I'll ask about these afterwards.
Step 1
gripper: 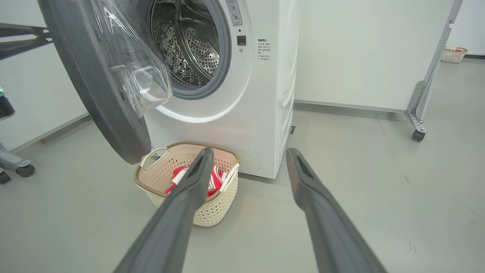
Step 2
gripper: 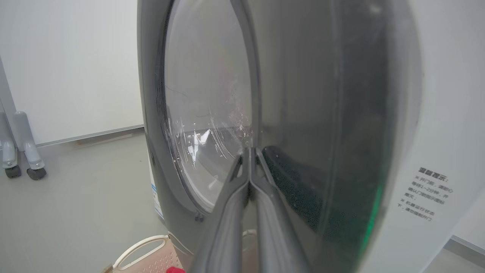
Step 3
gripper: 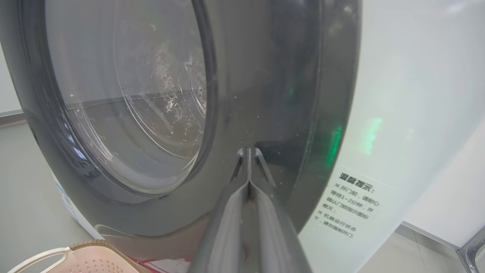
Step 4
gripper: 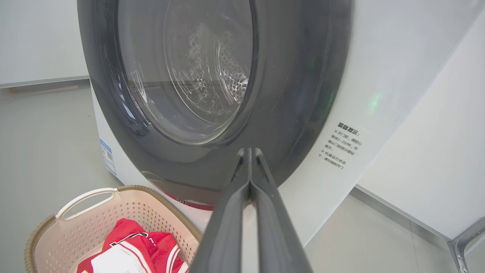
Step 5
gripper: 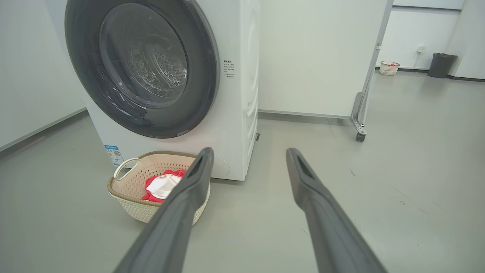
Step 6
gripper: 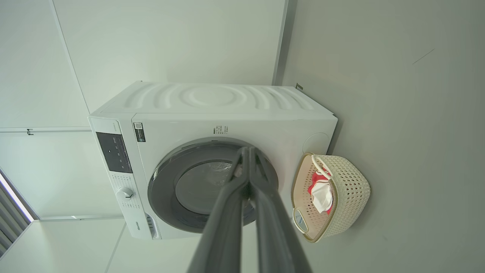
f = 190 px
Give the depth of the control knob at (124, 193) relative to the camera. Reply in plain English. 62cm, roughly.
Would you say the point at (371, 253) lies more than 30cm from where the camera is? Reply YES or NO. YES.
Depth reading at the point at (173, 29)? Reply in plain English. Approximately 89cm.
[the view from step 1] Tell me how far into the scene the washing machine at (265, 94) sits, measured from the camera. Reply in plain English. About 48cm from the camera.
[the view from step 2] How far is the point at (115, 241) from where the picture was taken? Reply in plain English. It's roughly 50cm from the lens.
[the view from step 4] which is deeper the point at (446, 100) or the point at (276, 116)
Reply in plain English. The farther one is the point at (446, 100).
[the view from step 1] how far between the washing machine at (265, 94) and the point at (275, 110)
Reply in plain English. That's roughly 5cm.
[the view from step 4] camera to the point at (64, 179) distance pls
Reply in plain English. Its depth is about 51cm.
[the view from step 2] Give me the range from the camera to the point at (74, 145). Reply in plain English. Maybe 93cm.
